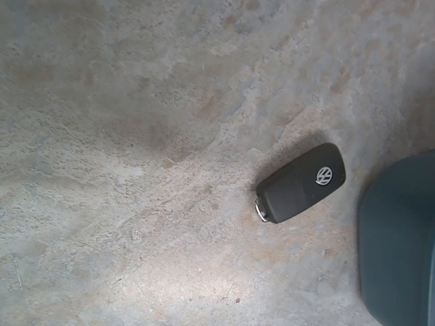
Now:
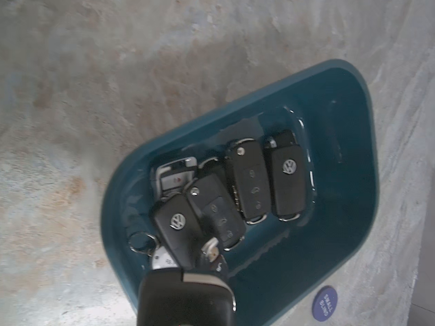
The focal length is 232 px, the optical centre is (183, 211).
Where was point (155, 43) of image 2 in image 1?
out of view
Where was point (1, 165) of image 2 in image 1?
[288, 143]
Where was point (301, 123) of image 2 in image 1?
out of view
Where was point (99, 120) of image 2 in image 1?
[376, 110]
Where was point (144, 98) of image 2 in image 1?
[423, 92]
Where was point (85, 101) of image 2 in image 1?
[372, 90]
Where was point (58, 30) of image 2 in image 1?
[375, 15]
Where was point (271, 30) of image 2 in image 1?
out of view
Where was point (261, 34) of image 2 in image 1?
out of view
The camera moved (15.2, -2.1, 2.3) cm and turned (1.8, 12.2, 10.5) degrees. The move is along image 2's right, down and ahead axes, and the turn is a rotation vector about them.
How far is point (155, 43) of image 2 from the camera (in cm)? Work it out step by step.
Match in image 1: out of view, so can't triangulate
Estimated depth: about 18.0 cm
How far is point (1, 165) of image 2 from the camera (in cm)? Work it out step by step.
Match in image 1: (288, 143)
Lens distortion: small
Corrected for the turn = (288, 143) rotated by (-1.8, -12.2, -10.5) degrees = (220, 142)
Disparity in x = 220 - 1 = 219 px
Pixels from centre = 220 - 183 = 37 px
Depth = (focal length * move right - pixels from centre * move ahead) / disparity = (232 * 15.2 - 37 * 2.3) / 219 = (3526.4 - 85.1) / 219 = 3441.3 / 219 = 15.7 cm
